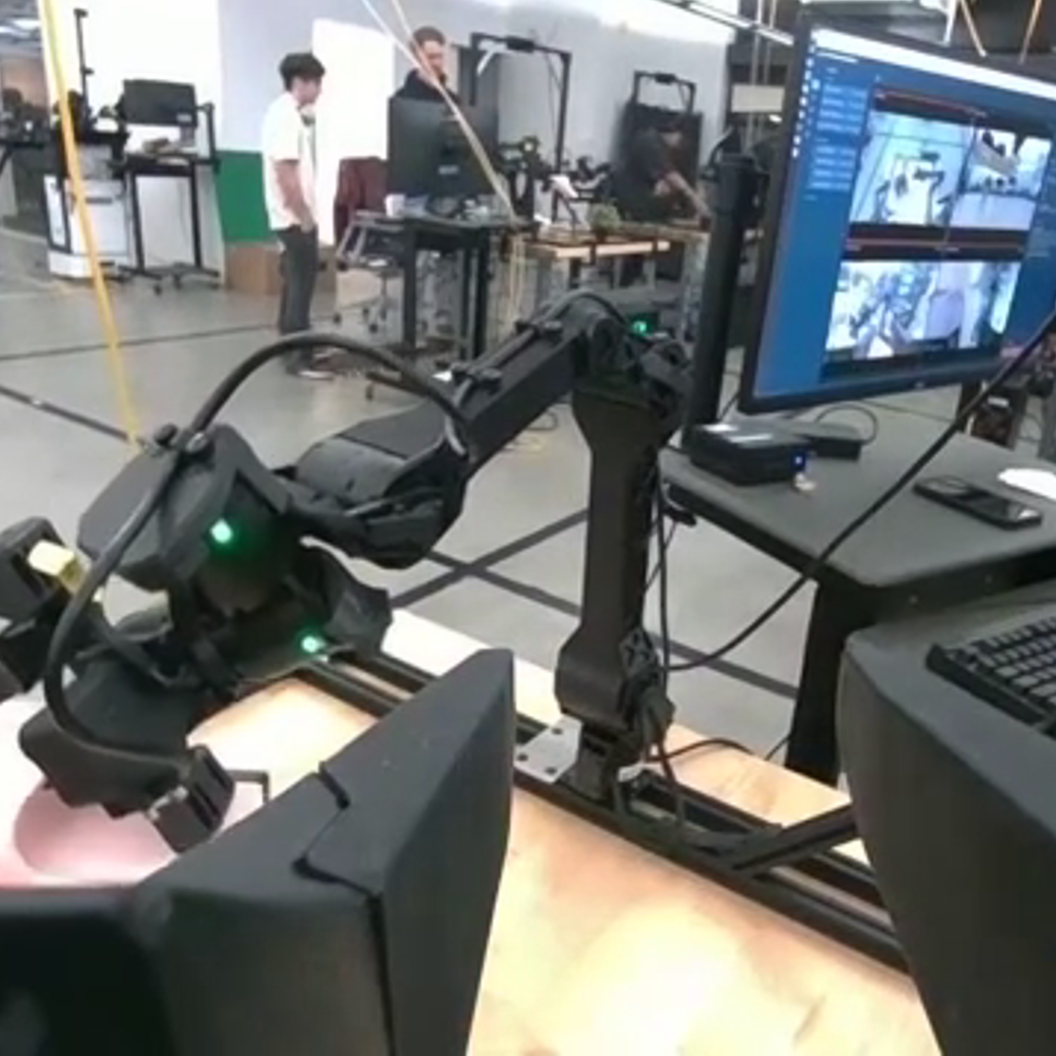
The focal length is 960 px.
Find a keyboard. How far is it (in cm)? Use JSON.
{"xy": [1022, 668], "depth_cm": 92.5}
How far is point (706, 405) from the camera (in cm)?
126.8
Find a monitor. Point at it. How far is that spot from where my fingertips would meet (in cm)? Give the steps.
Where the fingertips would meet: at (689, 701), depth ~ 11.0 cm
Monitor: at (930, 175), depth ~ 112.7 cm
Forward = object depth - fingertip depth = 112.7 - 11.0 = 101.7 cm
Right of the fingertips ~ 38.2 cm
Down from the fingertips ~ -44.5 cm
Straight-line distance = sqrt(forward**2 + right**2 + down**2) = sqrt(101.7**2 + 38.2**2 + (-44.5)**2) = 117.4 cm
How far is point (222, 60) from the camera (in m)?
5.571
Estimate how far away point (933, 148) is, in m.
1.112
